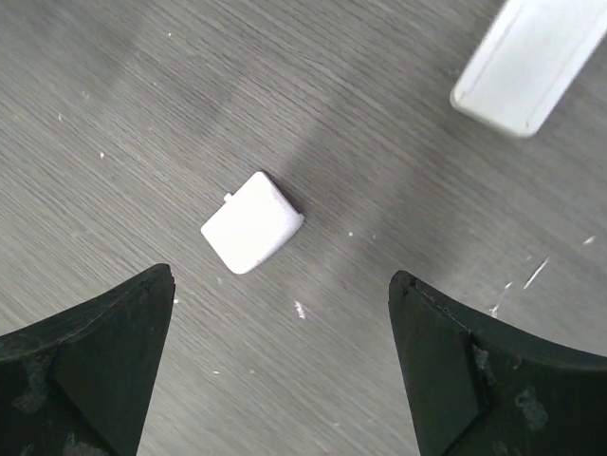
Which is further off, the surface at [480, 96] or the surface at [247, 276]?
the surface at [247, 276]
For this image, determine the depth of the surface at [388, 247].
about 20.5 cm
which one is more distant the surface at [136, 425] or the surface at [400, 170]
the surface at [400, 170]
How far is the surface at [136, 425] from the surface at [423, 233]?
about 14.6 cm
